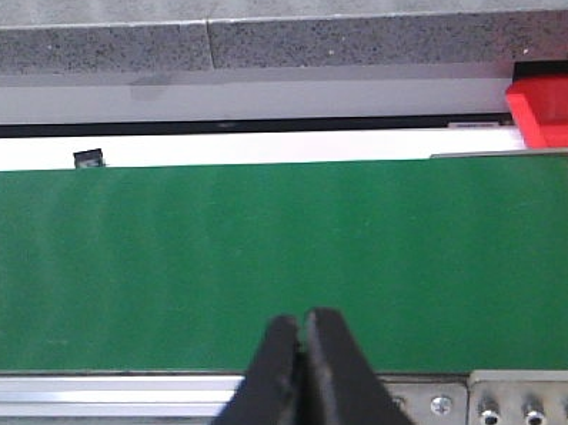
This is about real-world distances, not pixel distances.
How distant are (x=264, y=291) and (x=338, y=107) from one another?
0.977ft

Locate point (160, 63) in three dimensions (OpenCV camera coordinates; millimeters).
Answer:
(-93, -113, 529)

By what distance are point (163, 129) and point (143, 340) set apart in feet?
1.10

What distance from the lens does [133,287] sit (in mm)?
297

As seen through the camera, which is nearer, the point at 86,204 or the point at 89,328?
the point at 89,328

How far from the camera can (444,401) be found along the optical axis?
0.24m

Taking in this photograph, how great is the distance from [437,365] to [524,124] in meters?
0.27

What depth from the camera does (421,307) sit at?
271 mm

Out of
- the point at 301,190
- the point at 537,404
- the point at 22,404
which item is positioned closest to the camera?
the point at 537,404

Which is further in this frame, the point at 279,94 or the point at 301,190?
the point at 279,94

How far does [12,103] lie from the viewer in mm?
585

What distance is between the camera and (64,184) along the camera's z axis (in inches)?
14.69

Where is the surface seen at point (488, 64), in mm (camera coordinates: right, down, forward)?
(149, -107, 505)

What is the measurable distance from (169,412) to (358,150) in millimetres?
305

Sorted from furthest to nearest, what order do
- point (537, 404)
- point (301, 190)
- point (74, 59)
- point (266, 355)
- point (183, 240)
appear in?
point (74, 59)
point (301, 190)
point (183, 240)
point (537, 404)
point (266, 355)

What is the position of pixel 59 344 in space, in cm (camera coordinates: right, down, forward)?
(-8.5, 5.0, 27.2)

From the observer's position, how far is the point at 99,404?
0.858 ft

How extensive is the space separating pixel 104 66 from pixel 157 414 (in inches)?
13.52

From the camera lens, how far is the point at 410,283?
0.28 metres

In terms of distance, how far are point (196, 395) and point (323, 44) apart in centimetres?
31.7

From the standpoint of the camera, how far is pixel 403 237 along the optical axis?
31.0cm

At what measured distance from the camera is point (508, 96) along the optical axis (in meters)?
0.51

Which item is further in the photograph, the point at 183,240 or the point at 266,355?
the point at 183,240
